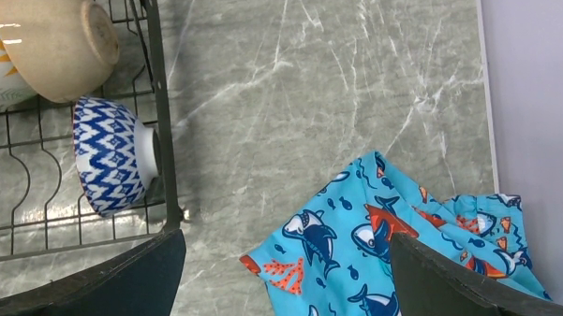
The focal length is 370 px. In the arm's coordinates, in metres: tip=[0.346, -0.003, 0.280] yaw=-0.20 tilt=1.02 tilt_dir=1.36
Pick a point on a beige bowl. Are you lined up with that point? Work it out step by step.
Beige bowl: at (56, 37)
Where the gripper would land if it went straight down: (290, 245)
Offset right in the image: about -0.210 m
Offset up in the image: about 0.182 m
Image right, in the arm's axes = (cos(yaw), sin(yaw)) = (cos(-0.20), sin(-0.20)) = (0.980, -0.199)
Image up, in the arm's axes = (-sin(yaw), cos(yaw)) = (0.199, 0.980)
Move = offset right * image right + offset up * image up = -0.210 * (0.980, -0.199) + 0.182 * (0.199, 0.980) = (-0.170, 0.220) m
Target = tip + move = (0.346, -0.003) + (-0.170, 0.220) = (0.176, 0.217) m
Distance to move = sqrt((-0.170)^2 + 0.220^2) = 0.278 m
Lined up (within 0.02 m)? 0.278 >= 0.02, so no
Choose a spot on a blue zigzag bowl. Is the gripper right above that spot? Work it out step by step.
Blue zigzag bowl: at (108, 154)
Where the gripper would land if it went straight down: (290, 245)
Offset right in the image: about -0.154 m
Offset up in the image: about 0.075 m
Image right, in the arm's axes = (cos(yaw), sin(yaw)) = (cos(-0.20), sin(-0.20)) = (0.980, -0.199)
Image up, in the arm's axes = (-sin(yaw), cos(yaw)) = (0.199, 0.980)
Move = offset right * image right + offset up * image up = -0.154 * (0.980, -0.199) + 0.075 * (0.199, 0.980) = (-0.136, 0.104) m
Target = tip + move = (0.346, -0.003) + (-0.136, 0.104) = (0.210, 0.101) m
Distance to move = sqrt((-0.136)^2 + 0.104^2) = 0.171 m
Lined up (within 0.02 m)? 0.171 >= 0.02, so no
